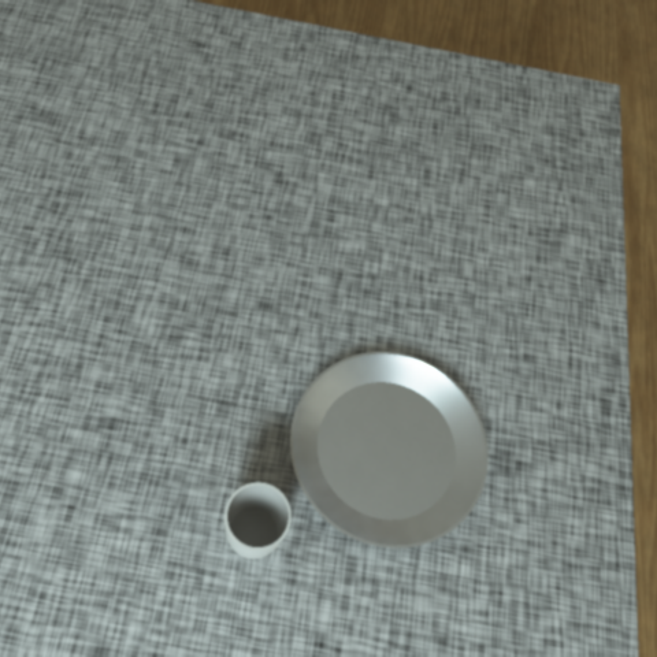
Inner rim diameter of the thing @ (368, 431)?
0.181 meters.
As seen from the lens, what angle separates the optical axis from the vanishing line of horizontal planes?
64°.
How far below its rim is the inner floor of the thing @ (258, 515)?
0.082 meters.
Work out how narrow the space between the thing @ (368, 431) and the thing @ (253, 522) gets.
0.030 meters.
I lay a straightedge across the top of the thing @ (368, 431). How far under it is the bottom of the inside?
0.014 meters.
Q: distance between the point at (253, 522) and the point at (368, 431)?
0.137 meters.
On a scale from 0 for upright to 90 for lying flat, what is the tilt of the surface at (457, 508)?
59°.
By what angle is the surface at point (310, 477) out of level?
30°.
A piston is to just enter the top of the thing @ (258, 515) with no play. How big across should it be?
0.048 meters.
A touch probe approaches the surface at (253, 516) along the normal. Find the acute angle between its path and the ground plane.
89°.
